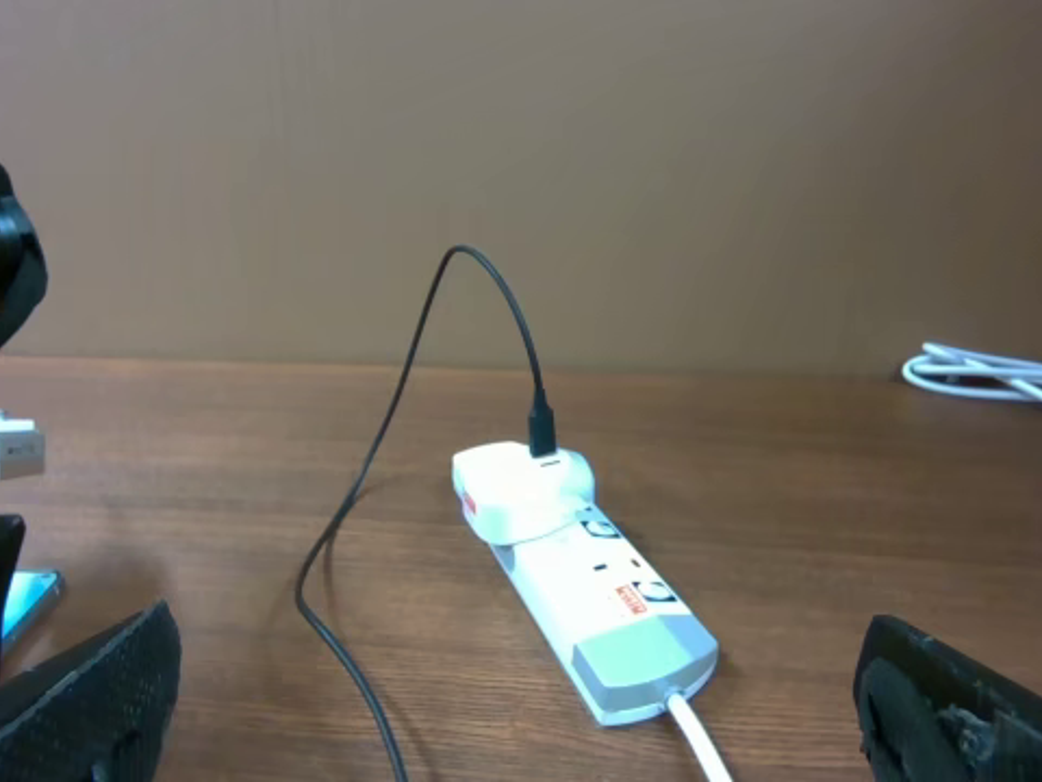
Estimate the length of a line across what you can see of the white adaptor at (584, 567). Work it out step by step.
Physical size ≈ 6.3 cm
Endpoints: (527, 605), (625, 541)
Size in the image = √((625 − 527)² + (605 − 541)²) = 117 px
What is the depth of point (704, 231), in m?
0.593
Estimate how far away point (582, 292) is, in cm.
62.1
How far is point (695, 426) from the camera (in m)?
0.549
